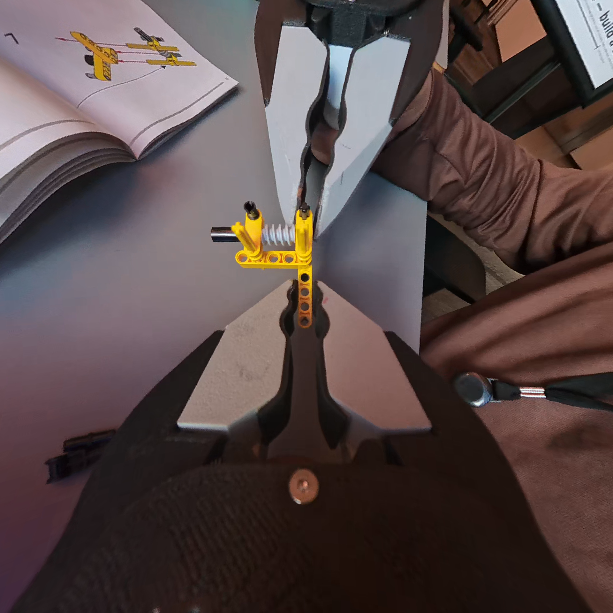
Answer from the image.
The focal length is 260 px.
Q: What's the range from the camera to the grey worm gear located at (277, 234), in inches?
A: 4.8 in
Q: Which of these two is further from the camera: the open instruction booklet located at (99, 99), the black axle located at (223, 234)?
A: The open instruction booklet
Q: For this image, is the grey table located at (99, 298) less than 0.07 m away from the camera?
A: No
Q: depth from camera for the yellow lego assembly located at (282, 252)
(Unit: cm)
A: 12.7 cm
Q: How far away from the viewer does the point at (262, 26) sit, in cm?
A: 12.8 cm
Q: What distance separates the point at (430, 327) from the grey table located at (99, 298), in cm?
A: 31.8 cm
